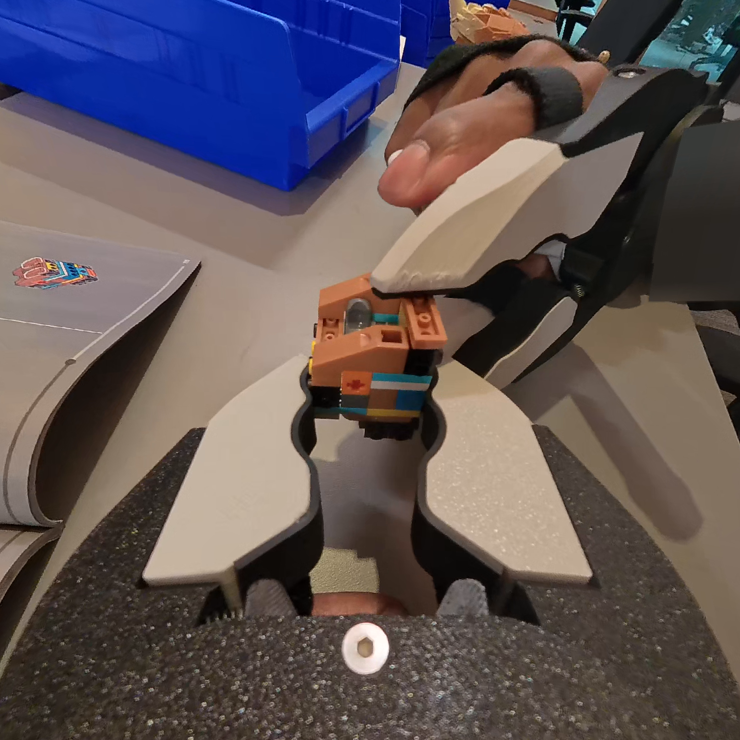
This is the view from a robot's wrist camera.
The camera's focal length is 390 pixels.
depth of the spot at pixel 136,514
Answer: About 2.8 inches
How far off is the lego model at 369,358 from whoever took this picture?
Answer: About 3.9 inches
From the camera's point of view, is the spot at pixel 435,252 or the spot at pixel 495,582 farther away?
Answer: The spot at pixel 435,252
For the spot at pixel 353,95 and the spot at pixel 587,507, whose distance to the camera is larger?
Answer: The spot at pixel 353,95
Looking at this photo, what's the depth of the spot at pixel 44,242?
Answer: About 8.8 inches
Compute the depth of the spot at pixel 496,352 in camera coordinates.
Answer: About 5.7 inches
